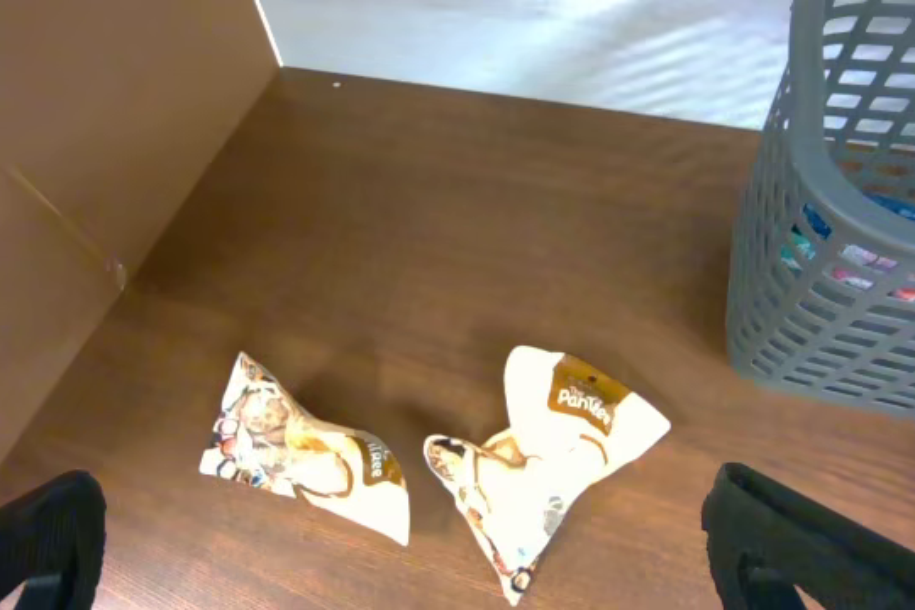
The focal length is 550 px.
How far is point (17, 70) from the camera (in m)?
0.501
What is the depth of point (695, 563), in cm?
44.7
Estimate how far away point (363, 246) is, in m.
0.655
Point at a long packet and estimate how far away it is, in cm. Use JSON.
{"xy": [588, 426], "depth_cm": 47.1}
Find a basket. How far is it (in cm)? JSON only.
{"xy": [848, 302], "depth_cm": 34.7}
